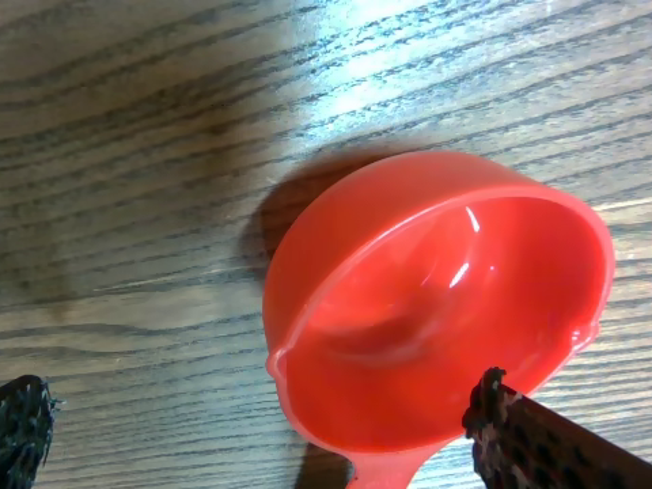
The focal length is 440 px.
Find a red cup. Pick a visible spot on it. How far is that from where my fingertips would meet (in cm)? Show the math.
Where the fingertips would meet: pixel (261, 401), depth ≈ 9.5 cm
Red cup: pixel (442, 313), depth ≈ 10.9 cm
Ahead = object depth - fingertip depth = 10.9 - 9.5 = 1.4 cm
Right of the fingertips ≈ 4.4 cm
Down from the fingertips ≈ -1.7 cm
Straight-line distance = √(ahead² + right² + down²) = √(1.4² + 4.4² + (-1.7)²) = 4.9 cm
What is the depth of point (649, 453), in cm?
14.0
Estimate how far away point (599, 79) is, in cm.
9.4
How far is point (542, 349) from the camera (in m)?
0.097
